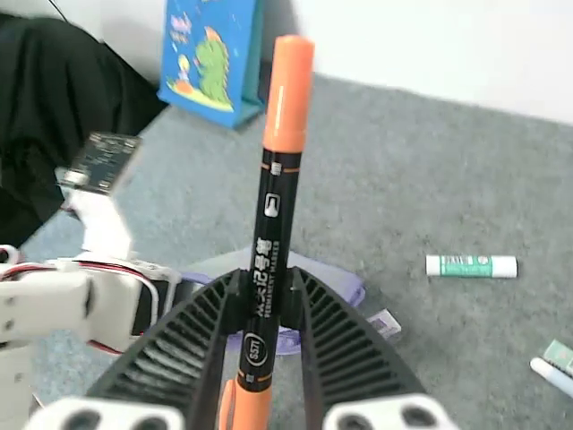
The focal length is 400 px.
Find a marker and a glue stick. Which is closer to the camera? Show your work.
Marker: pixel (274, 206), depth ≈ 12.4 cm
Glue stick: pixel (472, 264), depth ≈ 41.2 cm
Comparison: 12.4 < 41.2
Answer: marker
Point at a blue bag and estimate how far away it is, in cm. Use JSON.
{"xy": [209, 54], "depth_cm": 65.1}
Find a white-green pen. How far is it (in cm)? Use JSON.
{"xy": [551, 372], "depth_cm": 33.8}
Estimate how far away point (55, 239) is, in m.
0.65
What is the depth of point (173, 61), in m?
0.72
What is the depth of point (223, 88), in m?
0.65
